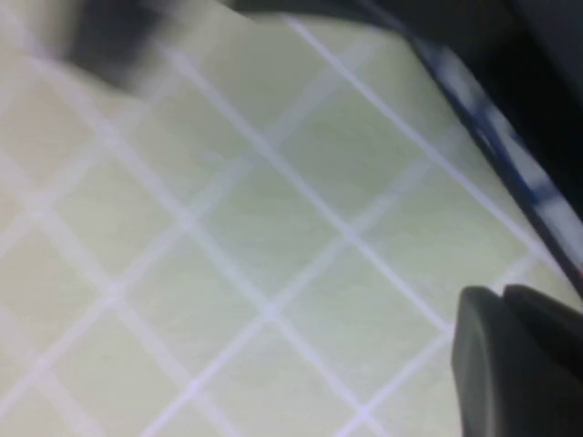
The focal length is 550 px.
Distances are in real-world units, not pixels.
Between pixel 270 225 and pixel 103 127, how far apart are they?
0.079 m

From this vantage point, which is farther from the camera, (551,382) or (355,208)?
(355,208)

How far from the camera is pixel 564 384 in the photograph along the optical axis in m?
0.075

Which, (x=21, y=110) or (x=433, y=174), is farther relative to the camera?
(x=21, y=110)

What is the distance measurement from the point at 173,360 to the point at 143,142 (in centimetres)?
8.5

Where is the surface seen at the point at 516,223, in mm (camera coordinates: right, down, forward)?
(79, 0, 186)

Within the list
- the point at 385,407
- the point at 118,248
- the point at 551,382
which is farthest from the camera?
the point at 118,248

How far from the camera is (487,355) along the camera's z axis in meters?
0.082

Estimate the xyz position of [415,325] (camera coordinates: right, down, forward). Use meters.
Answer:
(0.045, 0.035, 0.189)

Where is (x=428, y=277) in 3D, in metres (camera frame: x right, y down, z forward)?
(0.050, 0.018, 0.190)

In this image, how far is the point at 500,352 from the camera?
0.082 metres

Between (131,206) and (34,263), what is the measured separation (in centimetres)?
4.6

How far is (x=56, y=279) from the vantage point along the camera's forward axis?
0.217 meters

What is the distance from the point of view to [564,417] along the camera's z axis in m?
0.070

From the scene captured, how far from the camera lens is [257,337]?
199mm

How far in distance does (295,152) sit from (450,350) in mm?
88

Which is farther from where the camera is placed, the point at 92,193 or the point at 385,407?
the point at 92,193

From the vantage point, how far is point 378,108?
199mm

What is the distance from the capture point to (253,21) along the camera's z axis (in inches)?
8.34

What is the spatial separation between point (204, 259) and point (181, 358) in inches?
1.48

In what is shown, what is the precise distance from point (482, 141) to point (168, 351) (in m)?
0.136

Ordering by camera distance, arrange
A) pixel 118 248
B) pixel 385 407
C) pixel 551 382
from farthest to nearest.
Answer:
pixel 118 248 > pixel 385 407 > pixel 551 382

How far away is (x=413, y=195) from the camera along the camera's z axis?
0.194m
